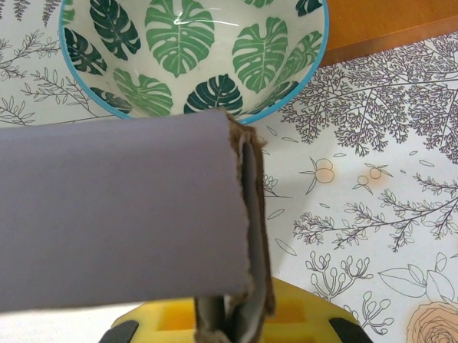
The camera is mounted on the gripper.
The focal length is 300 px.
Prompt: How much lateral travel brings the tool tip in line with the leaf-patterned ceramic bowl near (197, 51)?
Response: left by 0.8 inches

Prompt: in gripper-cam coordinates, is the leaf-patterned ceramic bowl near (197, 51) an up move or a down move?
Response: up

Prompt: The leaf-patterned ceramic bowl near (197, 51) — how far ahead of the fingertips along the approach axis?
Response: 5.0 inches

